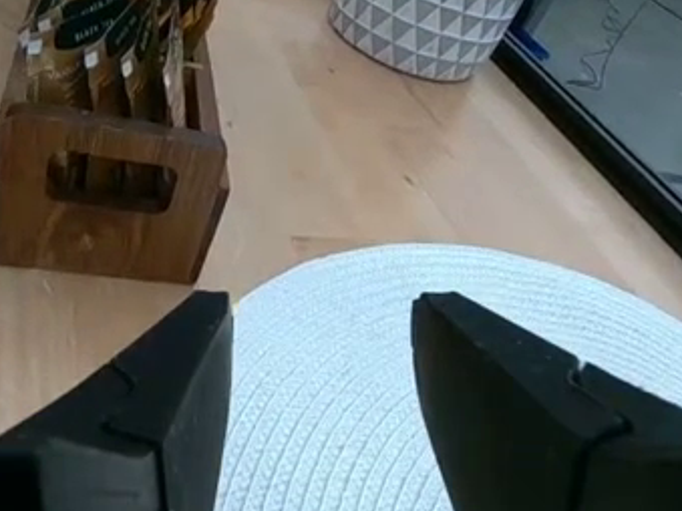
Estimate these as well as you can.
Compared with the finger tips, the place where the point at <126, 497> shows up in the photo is lower.
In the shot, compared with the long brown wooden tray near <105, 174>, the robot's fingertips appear lower.
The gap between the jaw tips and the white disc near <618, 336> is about 9.6 in.
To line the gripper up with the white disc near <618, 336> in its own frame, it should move 6.1 in to the right and 4.2 in down.
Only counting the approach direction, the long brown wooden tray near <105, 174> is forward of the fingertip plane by 4.3 in.
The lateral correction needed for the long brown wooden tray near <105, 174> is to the left.
